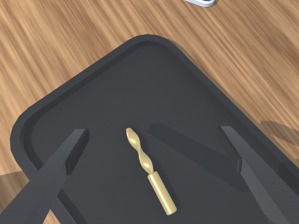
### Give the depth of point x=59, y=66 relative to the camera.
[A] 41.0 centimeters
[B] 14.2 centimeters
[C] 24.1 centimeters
C

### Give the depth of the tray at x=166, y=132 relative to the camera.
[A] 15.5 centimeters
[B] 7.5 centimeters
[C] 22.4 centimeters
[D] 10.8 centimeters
C

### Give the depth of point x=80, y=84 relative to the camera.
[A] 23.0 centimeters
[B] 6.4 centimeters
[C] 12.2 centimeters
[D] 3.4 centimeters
A

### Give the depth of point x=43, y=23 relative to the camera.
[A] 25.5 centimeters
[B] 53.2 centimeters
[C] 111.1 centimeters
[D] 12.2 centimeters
A

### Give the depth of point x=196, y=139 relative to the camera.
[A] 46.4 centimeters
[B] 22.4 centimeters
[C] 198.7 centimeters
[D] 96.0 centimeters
B

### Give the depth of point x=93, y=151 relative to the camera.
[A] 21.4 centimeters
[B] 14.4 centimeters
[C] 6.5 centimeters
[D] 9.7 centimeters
A

